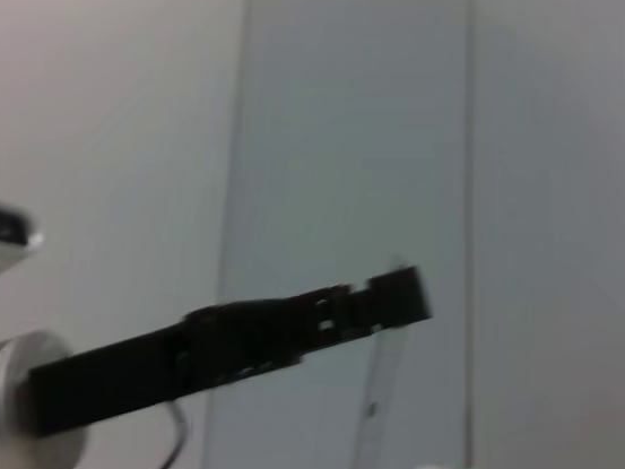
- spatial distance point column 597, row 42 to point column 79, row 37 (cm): 56
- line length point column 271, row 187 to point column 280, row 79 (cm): 14
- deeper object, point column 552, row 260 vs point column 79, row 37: point column 79, row 37
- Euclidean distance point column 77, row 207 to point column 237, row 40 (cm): 35
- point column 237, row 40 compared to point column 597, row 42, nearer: point column 597, row 42
